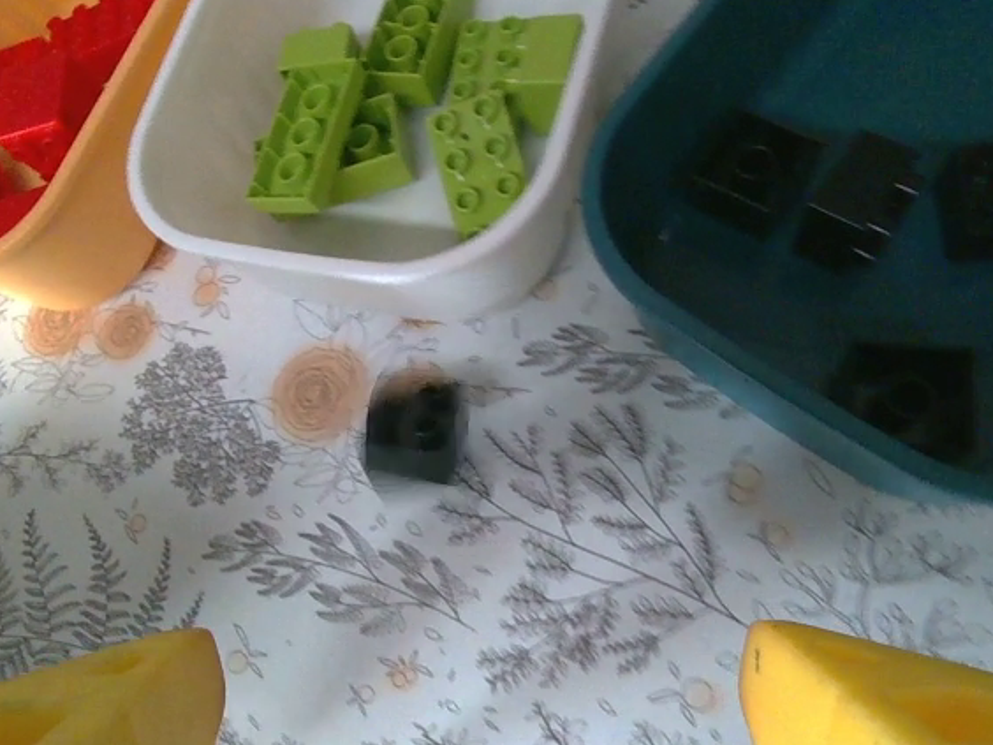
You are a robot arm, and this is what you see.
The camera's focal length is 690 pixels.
Because of the white tray @ column 196, row 110, which side of the frame is the risky lane, left or right?
Answer:
Left
Which side of the white tray @ column 196, row 110 would you tap to send it away from the middle of the picture, right or left?
Answer:
Right
Would tapping the dark teal tray @ column 919, row 60 from the left move it closer to the middle of the image?
Answer:
No
